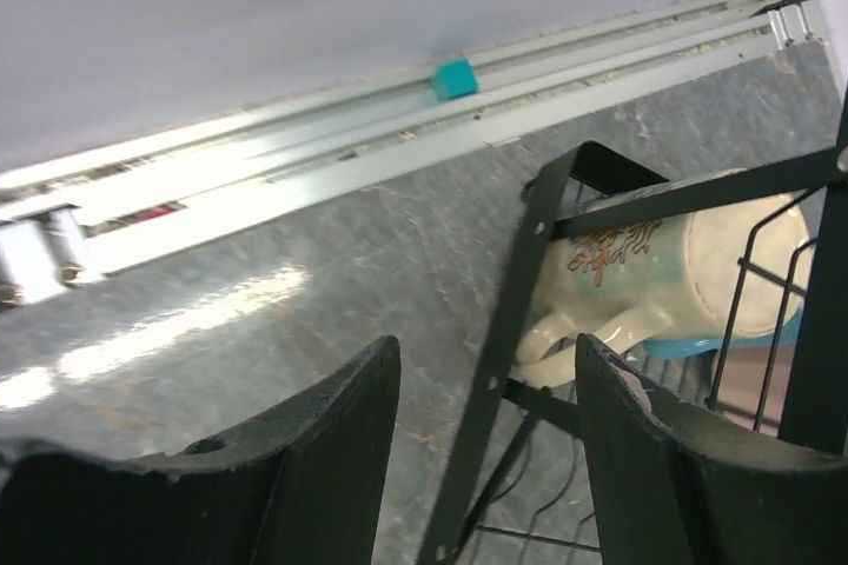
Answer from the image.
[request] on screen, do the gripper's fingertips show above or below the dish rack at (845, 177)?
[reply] below
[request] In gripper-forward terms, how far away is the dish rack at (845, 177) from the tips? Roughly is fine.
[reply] 0.03 m
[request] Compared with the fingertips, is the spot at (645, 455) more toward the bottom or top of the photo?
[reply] bottom
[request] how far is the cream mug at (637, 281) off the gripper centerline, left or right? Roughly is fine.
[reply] right: 0.07 m
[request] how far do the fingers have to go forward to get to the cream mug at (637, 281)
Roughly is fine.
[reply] 0.07 m
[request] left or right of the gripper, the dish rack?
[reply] right
